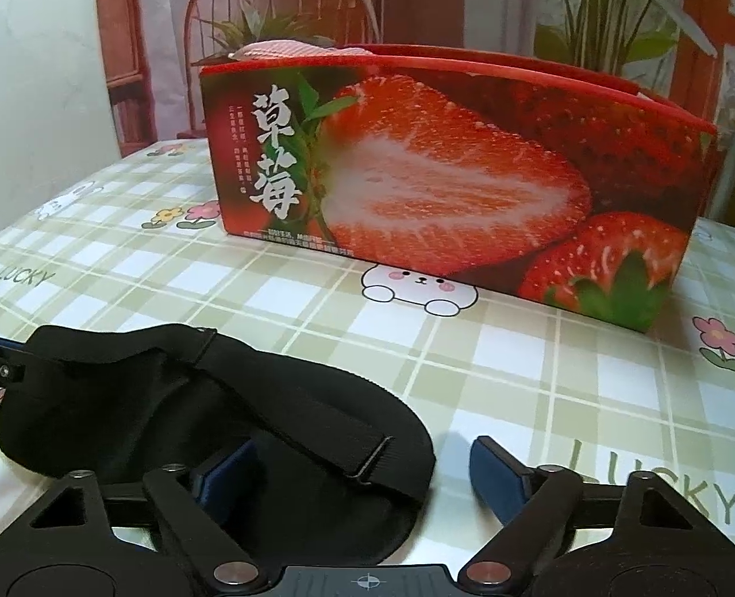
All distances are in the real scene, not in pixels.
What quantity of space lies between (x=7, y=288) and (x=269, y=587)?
0.39m

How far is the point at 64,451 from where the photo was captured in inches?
5.00

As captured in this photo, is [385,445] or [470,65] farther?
[470,65]

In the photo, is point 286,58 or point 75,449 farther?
point 286,58

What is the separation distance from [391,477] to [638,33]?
0.58 m

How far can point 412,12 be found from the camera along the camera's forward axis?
49.2cm

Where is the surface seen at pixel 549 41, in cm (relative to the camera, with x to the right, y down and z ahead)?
(23.7, -34.8, 45.8)

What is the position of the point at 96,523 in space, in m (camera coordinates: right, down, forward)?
(-0.049, 0.039, 0.057)

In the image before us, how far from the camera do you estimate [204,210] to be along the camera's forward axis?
349 millimetres

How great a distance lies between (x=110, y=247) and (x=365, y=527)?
30.9cm

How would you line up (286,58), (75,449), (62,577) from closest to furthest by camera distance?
(62,577), (75,449), (286,58)

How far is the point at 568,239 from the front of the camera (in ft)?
0.70

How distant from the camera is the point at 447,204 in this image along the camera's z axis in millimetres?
234

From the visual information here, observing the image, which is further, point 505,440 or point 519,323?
point 519,323

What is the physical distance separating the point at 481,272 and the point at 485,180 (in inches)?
2.26

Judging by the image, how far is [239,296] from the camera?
0.810 ft

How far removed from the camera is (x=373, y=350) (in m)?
0.21

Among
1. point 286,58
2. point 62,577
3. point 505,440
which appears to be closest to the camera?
point 62,577

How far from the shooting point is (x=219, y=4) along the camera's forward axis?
58.4cm

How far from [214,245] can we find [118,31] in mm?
839

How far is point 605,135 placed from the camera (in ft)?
0.57

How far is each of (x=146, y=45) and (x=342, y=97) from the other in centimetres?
79.2

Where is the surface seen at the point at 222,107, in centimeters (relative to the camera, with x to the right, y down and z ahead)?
(-9.5, -12.9, 25.4)
